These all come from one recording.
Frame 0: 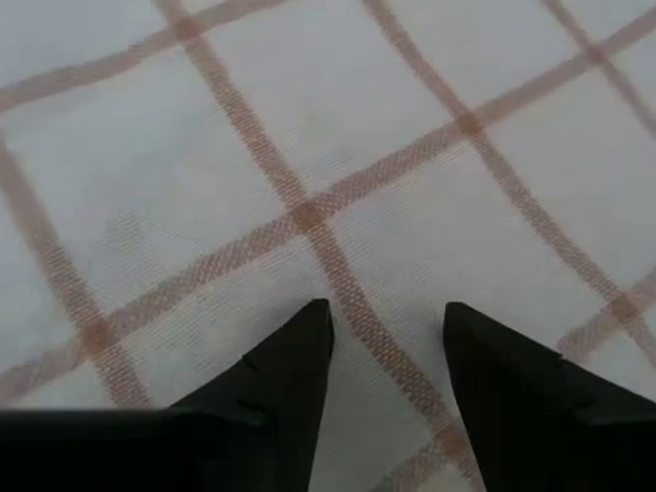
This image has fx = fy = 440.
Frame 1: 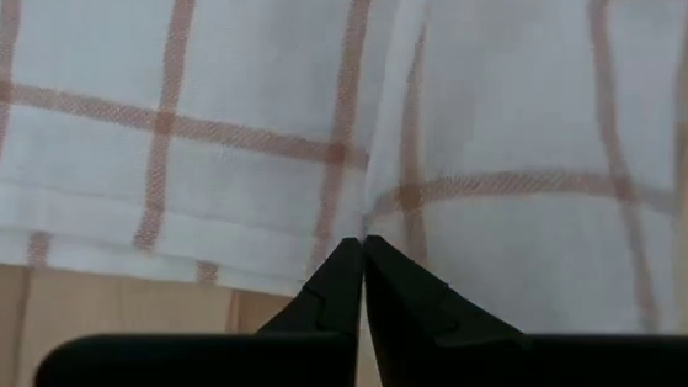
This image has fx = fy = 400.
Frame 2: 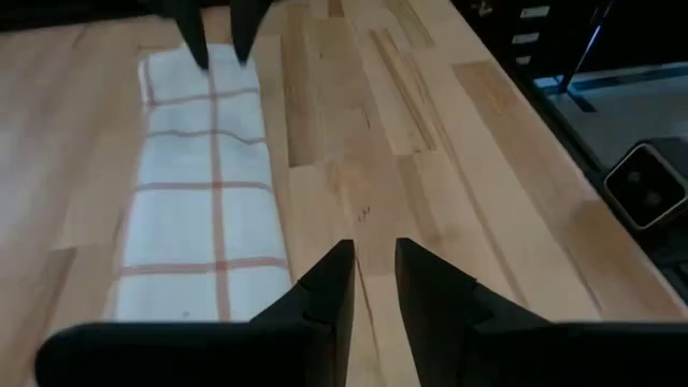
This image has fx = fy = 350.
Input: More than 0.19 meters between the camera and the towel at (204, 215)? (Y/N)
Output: Y.
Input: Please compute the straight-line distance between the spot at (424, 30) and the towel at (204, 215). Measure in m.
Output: 0.339 meters.
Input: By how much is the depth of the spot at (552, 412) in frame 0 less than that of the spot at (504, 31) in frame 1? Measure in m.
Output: 0.069 meters.
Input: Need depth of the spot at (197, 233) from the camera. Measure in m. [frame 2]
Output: 0.254 meters.
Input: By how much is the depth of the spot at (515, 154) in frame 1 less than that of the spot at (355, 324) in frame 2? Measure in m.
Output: 0.079 meters.
